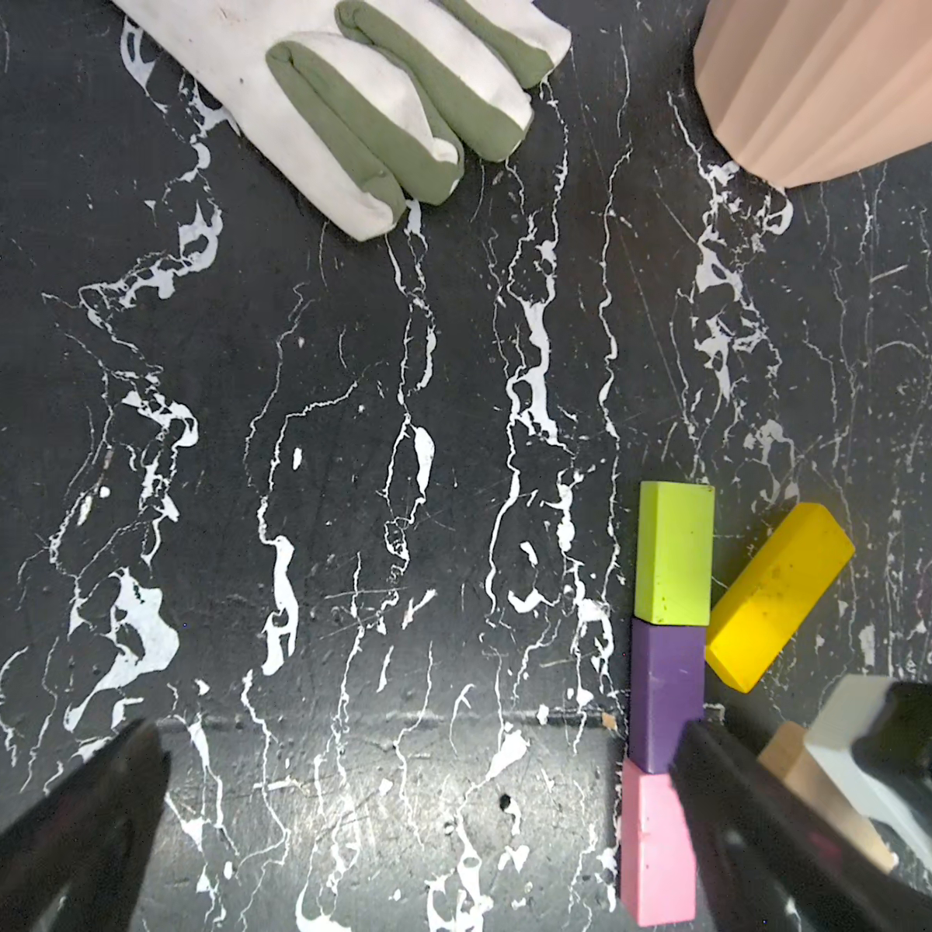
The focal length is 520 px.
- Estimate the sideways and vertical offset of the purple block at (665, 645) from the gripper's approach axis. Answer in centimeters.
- Right by 10.6 cm, down by 8.9 cm
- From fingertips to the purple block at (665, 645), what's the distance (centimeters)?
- Roughly 17.7 cm
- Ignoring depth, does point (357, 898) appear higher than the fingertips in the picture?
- No
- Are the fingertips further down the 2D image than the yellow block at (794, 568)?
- Yes
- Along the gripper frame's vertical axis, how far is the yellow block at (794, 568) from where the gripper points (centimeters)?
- Down by 7.0 cm
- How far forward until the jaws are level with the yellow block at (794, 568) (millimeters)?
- Roughly 139 mm
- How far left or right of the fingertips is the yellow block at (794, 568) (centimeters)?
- Right by 17.6 cm
